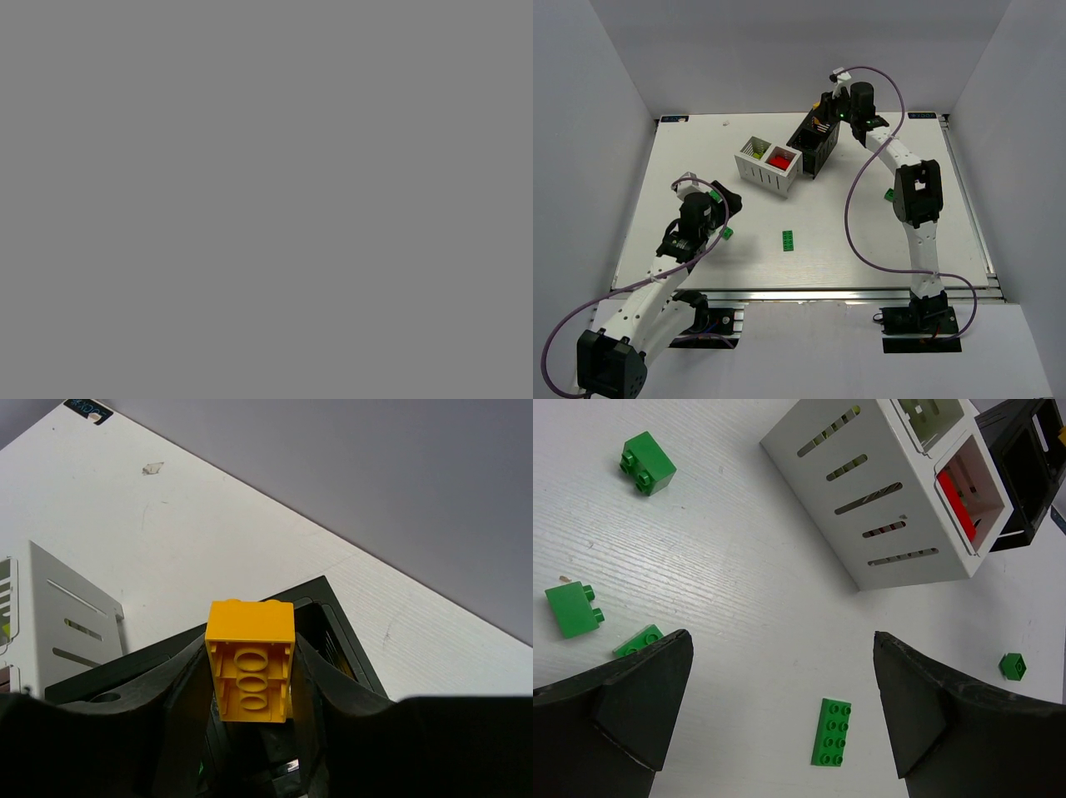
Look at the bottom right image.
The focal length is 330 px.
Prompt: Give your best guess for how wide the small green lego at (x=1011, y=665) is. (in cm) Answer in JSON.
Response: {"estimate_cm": 4.4}

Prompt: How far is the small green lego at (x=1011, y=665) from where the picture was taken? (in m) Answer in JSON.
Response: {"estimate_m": 0.513}

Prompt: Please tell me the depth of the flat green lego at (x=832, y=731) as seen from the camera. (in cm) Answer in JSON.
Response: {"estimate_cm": 32.5}

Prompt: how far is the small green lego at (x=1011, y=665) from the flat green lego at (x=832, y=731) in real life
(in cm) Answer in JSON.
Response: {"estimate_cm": 36.2}

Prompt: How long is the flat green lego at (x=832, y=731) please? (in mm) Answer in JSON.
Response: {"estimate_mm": 63}

